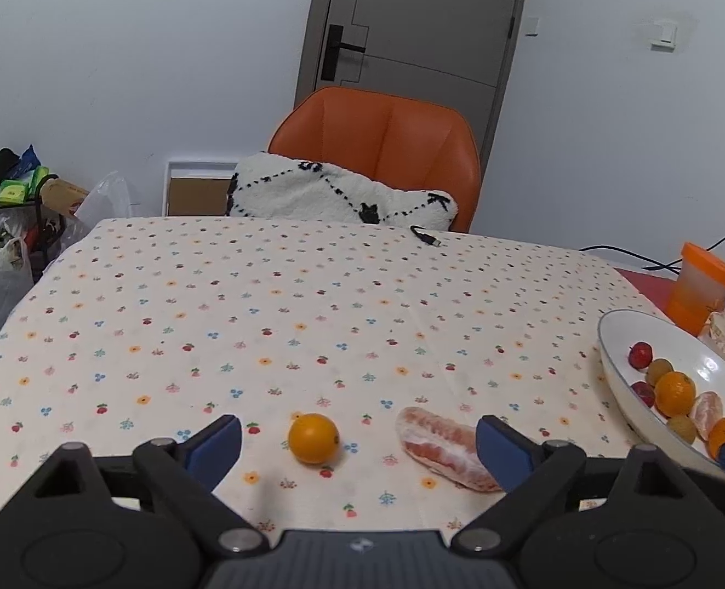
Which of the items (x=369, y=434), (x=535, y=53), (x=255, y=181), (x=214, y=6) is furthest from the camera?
(x=535, y=53)

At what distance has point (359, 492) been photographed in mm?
179

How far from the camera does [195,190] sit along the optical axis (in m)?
1.436

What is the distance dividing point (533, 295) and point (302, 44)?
1.414m

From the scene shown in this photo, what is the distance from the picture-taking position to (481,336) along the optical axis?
1.040ft

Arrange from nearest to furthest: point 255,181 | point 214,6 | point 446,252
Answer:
point 446,252, point 255,181, point 214,6

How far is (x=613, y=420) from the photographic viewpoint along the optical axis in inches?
9.87

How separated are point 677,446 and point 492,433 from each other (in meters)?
0.174

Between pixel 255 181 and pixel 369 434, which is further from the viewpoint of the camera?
pixel 255 181

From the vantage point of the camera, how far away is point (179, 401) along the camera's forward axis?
0.206 m

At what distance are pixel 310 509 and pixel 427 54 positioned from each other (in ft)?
5.615

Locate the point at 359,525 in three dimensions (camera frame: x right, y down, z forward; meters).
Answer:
(-0.001, 0.103, 0.163)

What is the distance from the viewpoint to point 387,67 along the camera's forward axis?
57.42 inches

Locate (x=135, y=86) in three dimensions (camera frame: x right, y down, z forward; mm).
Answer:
(-876, -826, 1260)

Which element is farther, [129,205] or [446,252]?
[129,205]

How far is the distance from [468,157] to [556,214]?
2.182ft

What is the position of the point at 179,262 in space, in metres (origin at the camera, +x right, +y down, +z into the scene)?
(-0.165, -0.031, 0.342)

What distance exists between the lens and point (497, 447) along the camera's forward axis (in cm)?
12.1

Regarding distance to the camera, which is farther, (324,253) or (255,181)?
(255,181)

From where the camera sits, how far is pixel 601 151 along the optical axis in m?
1.089

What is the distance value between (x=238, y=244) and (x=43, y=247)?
1.505 m

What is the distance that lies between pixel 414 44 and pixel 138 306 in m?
1.587

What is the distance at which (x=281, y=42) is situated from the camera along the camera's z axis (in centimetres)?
132.9
